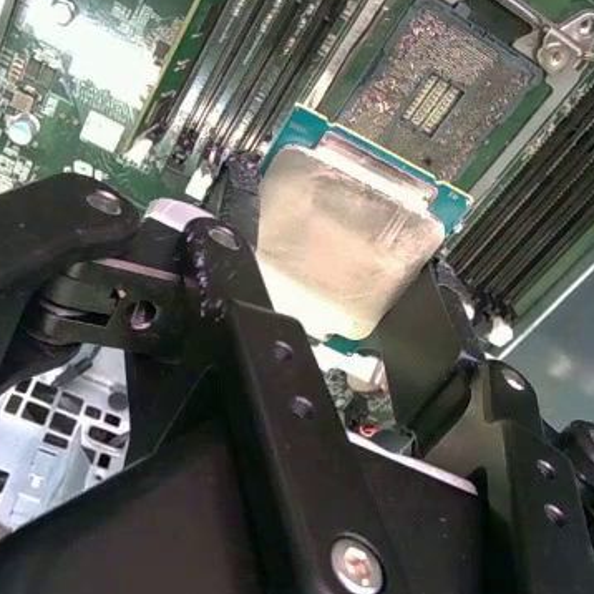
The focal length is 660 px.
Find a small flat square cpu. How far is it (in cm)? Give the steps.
Position in the image: (342, 229)
Edges: (260, 193), (414, 277)
Apparent size = √((414 - 260)² + (277 - 193)²) = 175 px
Real size ≈ 4.0 cm
Distance = focal length · real size / apparent size = 660 · 4.0 / 175 = 15.1 cm
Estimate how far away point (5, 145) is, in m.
0.239
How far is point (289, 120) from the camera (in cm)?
13.4
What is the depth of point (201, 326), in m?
0.097
